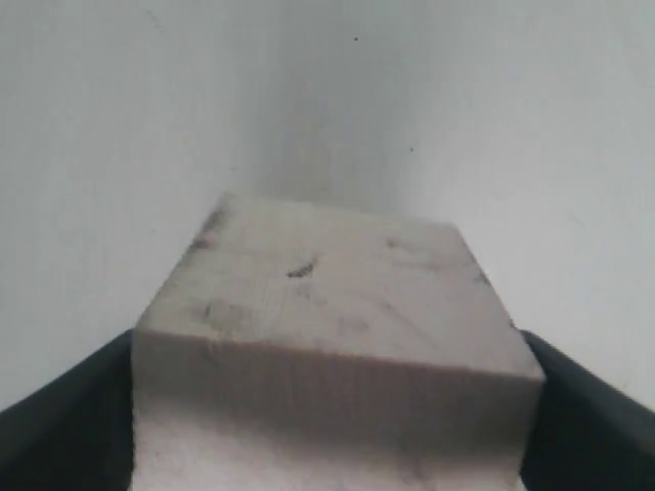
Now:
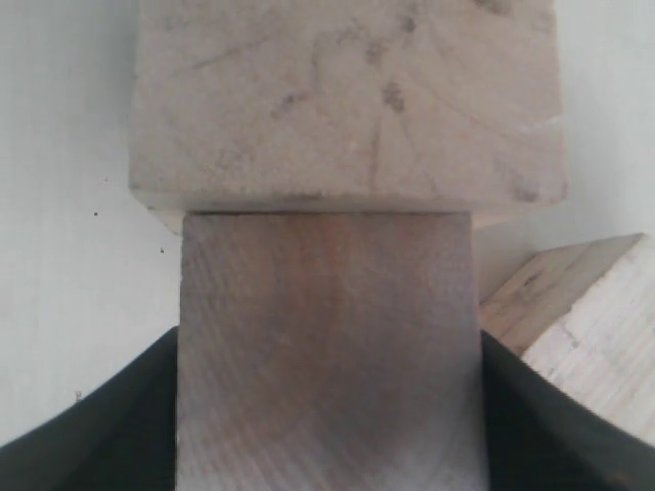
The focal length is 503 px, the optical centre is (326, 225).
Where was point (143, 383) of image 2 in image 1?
on the gripper
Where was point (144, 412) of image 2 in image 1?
on the gripper
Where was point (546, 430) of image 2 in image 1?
on the gripper
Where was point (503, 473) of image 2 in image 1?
on the gripper
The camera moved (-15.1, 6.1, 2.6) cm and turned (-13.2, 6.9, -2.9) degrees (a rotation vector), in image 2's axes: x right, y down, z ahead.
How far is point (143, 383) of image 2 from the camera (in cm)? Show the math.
Same point in image 1: it moves with the camera, so can't triangulate
Depth by eye ~ 8.9 cm
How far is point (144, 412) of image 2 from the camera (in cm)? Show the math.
Same point in image 1: it moves with the camera, so can't triangulate
Depth by eye ~ 8.4 cm
